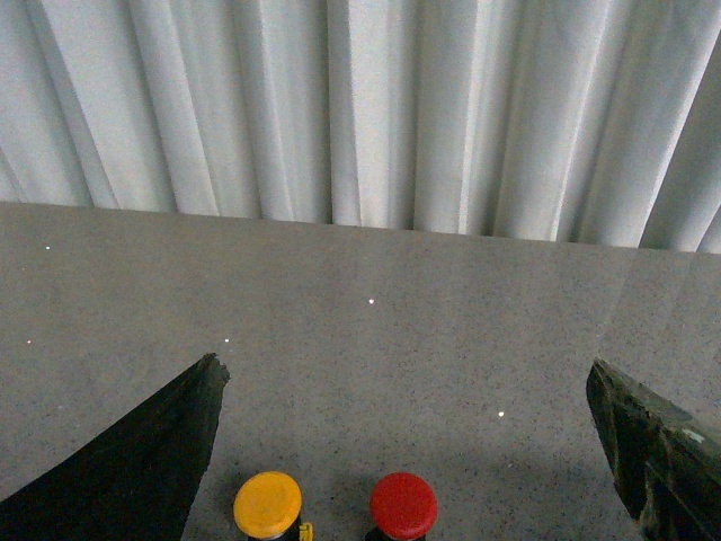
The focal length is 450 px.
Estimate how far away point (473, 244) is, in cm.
67.1
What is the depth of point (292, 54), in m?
0.586
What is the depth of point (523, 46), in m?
0.543
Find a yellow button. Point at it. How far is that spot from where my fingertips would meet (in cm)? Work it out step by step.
Where the fingertips would meet: at (399, 371), depth ≈ 10.2 cm
Yellow button: at (267, 504), depth ≈ 24.9 cm
Ahead = object depth - fingertip depth = 24.9 - 10.2 = 14.7 cm
Right of the fingertips ≈ -6.0 cm
Down from the fingertips ≈ 10.5 cm
Total distance = √(ahead² + right² + down²) = √(14.7² + (-6.0)² + 10.5²) = 19.0 cm
